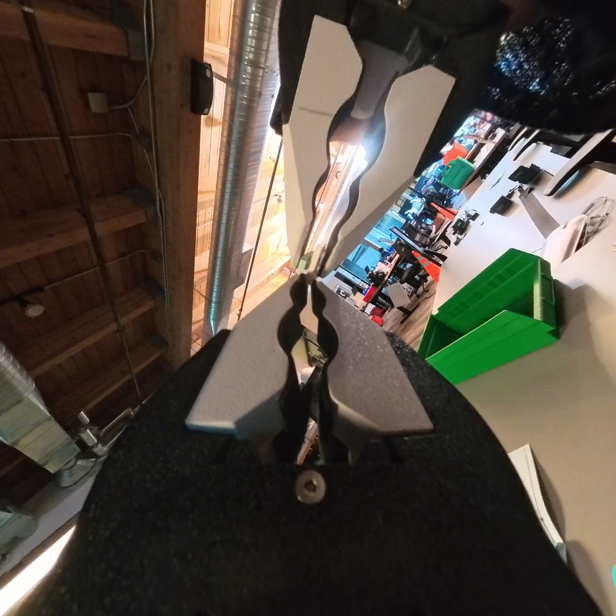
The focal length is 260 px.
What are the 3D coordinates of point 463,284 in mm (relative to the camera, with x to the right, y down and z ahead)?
(706, -106, 1174)

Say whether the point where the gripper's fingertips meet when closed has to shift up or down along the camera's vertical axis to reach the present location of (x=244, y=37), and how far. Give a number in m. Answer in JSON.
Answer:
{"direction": "up", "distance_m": 1.879}

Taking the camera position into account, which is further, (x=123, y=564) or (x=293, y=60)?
(x=293, y=60)

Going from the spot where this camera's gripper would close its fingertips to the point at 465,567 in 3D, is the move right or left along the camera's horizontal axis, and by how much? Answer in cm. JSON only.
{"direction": "right", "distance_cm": 2.5}

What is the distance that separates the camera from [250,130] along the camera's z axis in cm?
223.4

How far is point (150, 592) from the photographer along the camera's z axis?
3.8 cm

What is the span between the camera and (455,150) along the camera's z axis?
4.076m

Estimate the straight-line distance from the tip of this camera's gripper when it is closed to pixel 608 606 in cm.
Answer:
38.0

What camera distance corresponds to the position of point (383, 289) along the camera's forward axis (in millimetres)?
4893

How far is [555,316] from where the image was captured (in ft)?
1.446

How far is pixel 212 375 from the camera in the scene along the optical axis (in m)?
0.078

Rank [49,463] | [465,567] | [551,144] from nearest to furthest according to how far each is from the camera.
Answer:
1. [465,567]
2. [551,144]
3. [49,463]

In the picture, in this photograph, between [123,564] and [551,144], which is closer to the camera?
[123,564]

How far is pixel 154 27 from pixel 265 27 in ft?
2.332

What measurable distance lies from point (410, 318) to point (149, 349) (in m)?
4.413

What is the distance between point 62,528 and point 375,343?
59.6cm

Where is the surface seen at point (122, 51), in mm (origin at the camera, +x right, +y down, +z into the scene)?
(-1172, -1619, 1630)

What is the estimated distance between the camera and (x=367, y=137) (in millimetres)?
130

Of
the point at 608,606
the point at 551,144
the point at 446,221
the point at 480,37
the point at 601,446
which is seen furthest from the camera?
the point at 446,221

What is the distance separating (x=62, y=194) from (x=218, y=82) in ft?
6.105

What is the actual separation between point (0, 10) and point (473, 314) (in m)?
2.366

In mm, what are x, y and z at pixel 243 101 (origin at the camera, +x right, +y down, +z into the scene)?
(-514, -1654, 2067)

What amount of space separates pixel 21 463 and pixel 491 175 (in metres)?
5.932

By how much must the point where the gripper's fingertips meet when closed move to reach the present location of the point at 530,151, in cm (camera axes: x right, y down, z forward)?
(136.0, -94.0, 142.5)

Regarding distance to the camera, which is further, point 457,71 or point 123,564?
point 457,71

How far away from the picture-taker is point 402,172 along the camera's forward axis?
119mm

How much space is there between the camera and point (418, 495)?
49mm
